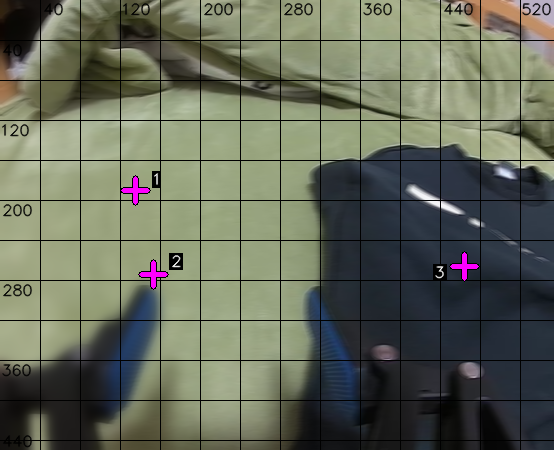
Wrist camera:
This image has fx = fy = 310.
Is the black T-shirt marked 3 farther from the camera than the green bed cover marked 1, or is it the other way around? The green bed cover.
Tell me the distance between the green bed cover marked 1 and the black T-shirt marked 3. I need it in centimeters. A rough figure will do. 31 centimetres.
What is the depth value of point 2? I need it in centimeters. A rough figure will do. 22 centimetres.
